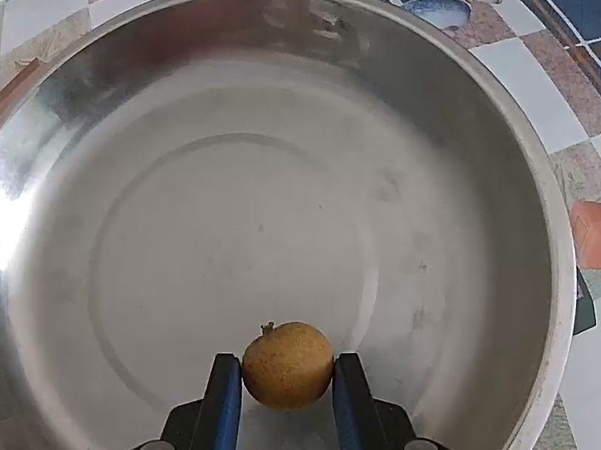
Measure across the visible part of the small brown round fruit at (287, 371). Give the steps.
Real size: about 2.4 cm
Endpoints: (286, 322), (289, 410)
Apparent size = sqrt((289 - 286)^2 + (410 - 322)^2) = 88 px
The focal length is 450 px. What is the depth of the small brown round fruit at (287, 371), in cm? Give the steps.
Depth = focal length * real size / apparent size = 450 * 2.4 / 88 = 12.3 cm
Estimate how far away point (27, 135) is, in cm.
17.4
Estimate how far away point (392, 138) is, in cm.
17.0
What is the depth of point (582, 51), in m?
0.175
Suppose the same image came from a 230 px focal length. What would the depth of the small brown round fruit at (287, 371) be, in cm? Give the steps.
Depth = focal length * real size / apparent size = 230 * 2.4 / 88 = 6.3 cm
